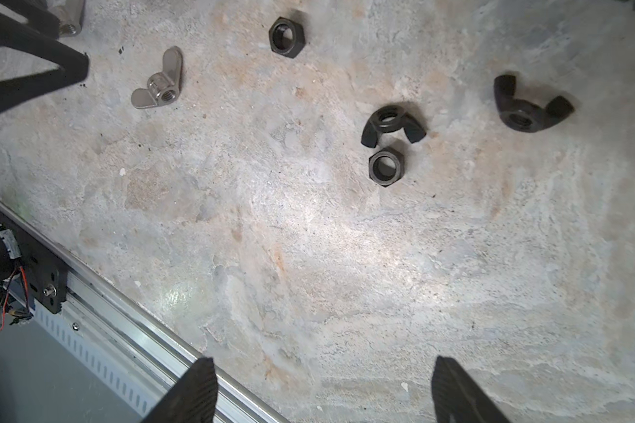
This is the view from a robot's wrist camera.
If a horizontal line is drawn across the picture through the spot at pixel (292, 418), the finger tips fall above it.
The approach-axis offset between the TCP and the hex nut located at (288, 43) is 0.18 m.
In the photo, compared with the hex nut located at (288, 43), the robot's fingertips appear lower.
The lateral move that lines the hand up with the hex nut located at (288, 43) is 0.02 m to the left.
